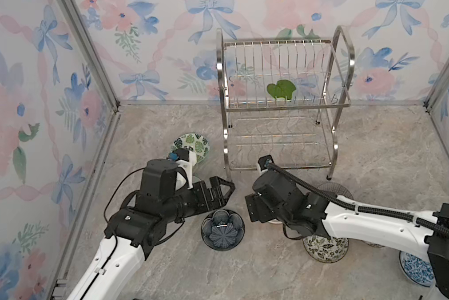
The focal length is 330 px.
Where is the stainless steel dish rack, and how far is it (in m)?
(279, 97), 0.857 m
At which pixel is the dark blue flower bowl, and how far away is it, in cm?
(222, 229), 90.8 cm
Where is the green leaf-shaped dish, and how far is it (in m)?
(283, 89), 0.881 m
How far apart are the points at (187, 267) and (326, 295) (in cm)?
35.8
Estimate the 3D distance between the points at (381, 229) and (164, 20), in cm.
85.1
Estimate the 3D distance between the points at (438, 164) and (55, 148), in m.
1.149
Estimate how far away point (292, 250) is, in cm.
88.9
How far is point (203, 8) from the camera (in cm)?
99.2
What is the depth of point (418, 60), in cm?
112.9
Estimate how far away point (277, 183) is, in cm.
64.3
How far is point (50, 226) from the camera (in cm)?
87.9
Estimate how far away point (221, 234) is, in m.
0.901
